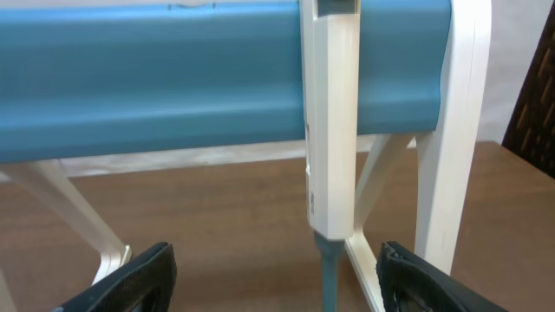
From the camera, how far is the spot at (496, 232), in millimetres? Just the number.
361

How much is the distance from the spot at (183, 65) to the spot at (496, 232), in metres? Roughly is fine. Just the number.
0.42

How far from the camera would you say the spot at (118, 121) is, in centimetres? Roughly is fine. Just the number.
15

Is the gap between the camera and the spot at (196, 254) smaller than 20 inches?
yes

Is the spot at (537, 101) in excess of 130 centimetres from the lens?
no

